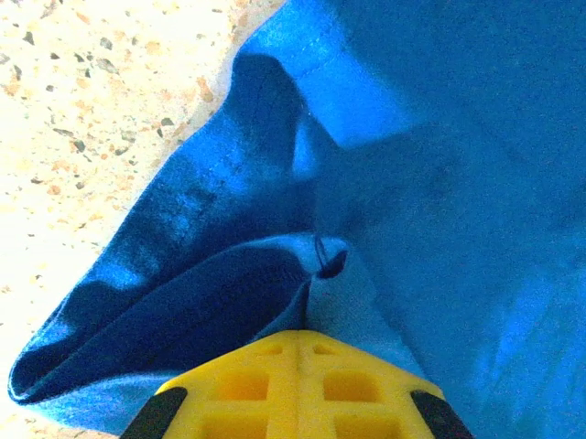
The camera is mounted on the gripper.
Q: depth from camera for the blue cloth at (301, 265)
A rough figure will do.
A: 12 centimetres.
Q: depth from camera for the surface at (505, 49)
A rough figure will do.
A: 14 centimetres.
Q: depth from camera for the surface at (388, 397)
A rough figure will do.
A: 6 centimetres.
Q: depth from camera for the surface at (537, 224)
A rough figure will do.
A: 19 centimetres.
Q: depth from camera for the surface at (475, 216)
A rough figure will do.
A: 17 centimetres.
